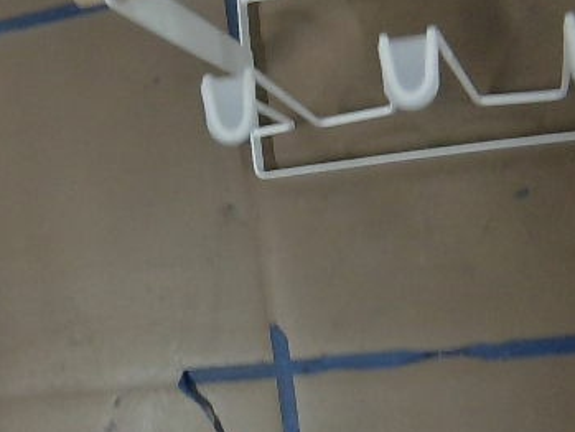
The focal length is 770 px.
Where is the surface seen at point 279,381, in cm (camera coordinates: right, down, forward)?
(-0.5, 9.6, 44.5)

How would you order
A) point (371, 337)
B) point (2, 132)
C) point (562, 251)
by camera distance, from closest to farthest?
point (562, 251)
point (371, 337)
point (2, 132)

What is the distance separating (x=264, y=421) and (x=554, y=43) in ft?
0.864

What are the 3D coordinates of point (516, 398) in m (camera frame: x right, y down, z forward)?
(0.122, 0.097, 0.409)

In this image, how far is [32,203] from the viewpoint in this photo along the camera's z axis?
0.489 metres

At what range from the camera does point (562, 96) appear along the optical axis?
1.297ft

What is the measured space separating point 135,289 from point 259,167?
110 millimetres

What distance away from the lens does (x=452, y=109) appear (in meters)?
0.416

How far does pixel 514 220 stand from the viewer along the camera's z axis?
40.8 centimetres

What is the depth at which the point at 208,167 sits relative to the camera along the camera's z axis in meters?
0.456

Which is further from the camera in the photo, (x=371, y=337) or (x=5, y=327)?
(x=5, y=327)

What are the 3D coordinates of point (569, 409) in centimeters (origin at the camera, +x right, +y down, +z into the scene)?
(14.7, 10.1, 40.1)

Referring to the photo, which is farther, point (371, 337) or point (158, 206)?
point (158, 206)

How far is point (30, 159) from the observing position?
1.606 ft

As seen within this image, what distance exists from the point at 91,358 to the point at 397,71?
0.986 ft

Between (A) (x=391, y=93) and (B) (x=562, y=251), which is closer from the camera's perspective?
(A) (x=391, y=93)

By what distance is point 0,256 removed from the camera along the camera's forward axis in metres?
0.496

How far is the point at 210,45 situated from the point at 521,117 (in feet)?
0.554

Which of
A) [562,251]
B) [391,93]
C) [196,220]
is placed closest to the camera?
[391,93]

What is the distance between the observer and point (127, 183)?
0.471 metres

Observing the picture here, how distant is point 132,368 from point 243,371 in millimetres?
72

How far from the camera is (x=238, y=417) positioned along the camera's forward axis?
45.2cm
